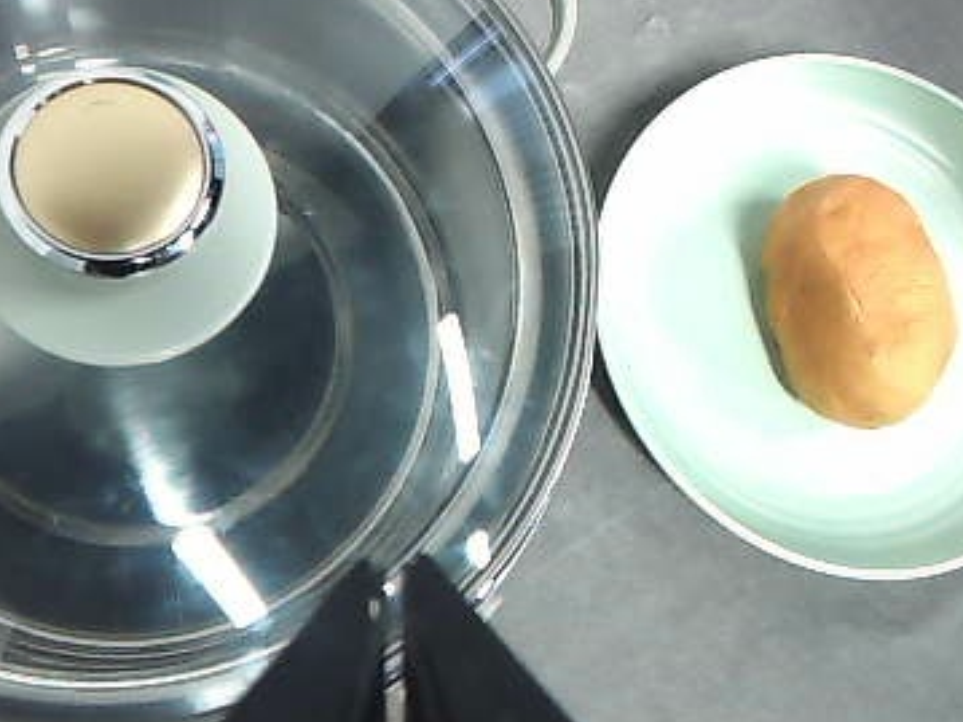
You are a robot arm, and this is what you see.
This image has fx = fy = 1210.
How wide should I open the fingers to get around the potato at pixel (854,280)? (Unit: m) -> 0.064 m
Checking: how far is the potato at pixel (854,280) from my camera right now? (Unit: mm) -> 439 mm
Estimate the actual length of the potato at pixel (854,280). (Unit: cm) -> 9.2 cm
